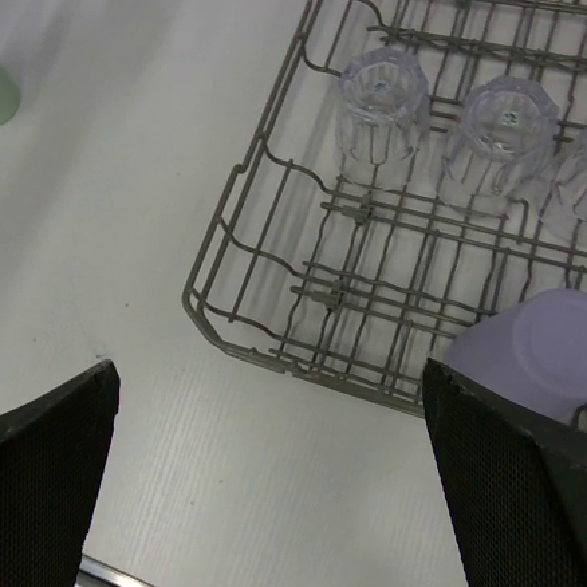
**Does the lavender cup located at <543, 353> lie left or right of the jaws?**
I'm going with right.

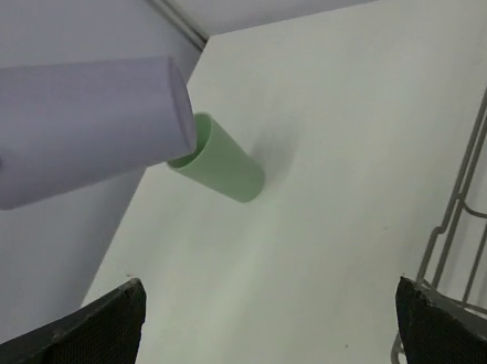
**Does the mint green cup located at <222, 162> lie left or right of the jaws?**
I'm going with left.

